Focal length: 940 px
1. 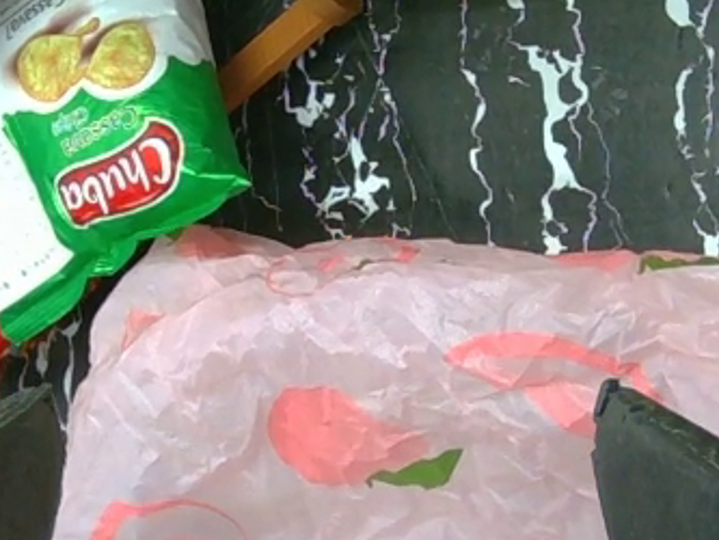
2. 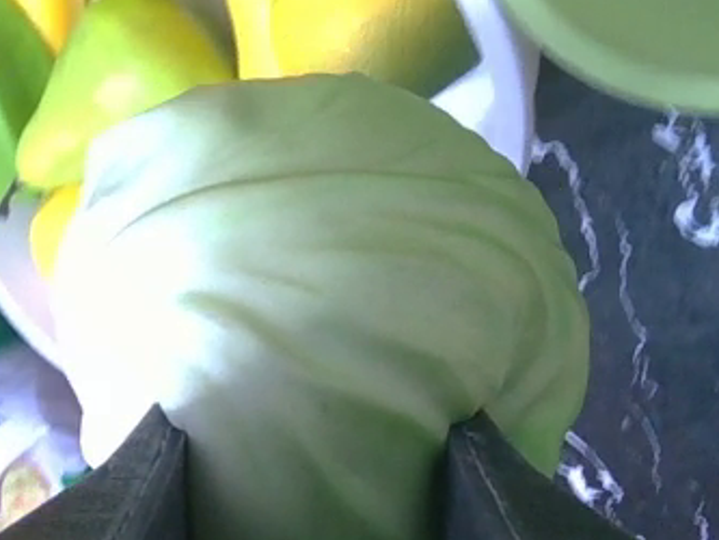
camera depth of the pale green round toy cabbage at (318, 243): 121 mm.
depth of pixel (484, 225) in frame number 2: 126 mm.
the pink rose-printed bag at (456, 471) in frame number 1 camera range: 339 mm.
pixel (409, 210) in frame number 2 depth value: 124 mm.
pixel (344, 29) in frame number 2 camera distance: 270 mm.
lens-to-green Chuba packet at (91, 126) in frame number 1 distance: 395 mm.
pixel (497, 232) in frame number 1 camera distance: 415 mm.
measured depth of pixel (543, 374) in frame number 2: 128 mm.
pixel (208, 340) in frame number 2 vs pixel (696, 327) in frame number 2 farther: Pixel (696, 327) in frame number 2.
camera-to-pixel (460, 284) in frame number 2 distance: 121 mm.
